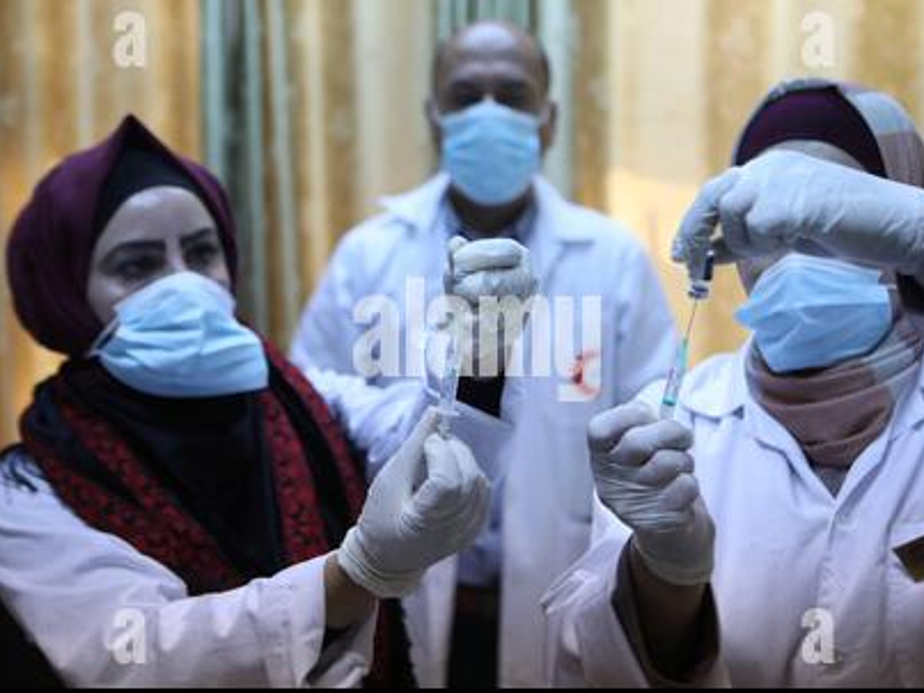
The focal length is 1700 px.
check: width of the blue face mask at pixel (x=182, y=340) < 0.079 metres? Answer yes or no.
no
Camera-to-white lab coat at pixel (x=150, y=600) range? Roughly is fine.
about 1.4 metres
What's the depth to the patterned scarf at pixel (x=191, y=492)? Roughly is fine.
about 1.5 metres
